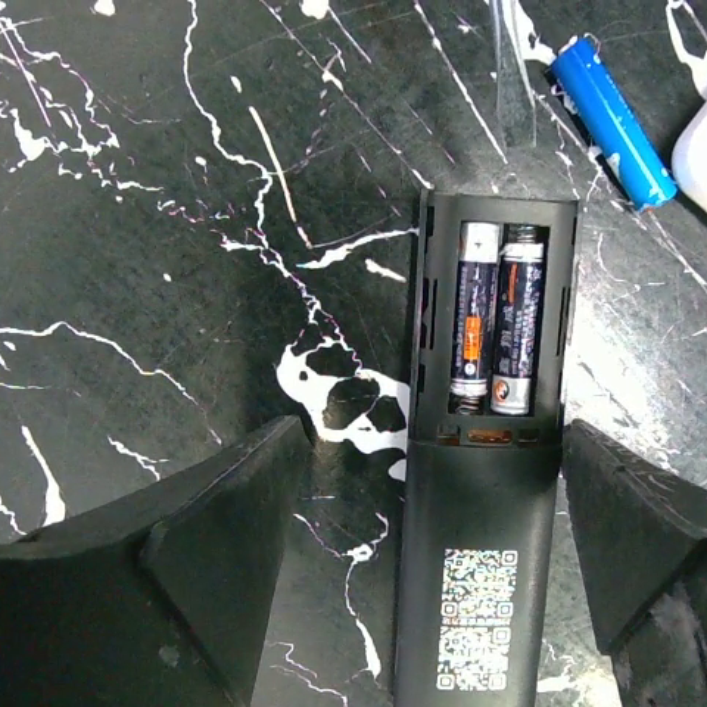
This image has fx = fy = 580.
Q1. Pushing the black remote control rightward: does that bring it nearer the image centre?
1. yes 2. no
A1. 2

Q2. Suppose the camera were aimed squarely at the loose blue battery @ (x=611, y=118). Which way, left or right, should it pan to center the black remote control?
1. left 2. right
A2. 1

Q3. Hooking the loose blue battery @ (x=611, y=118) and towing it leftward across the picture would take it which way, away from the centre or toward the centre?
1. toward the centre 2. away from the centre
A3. 1

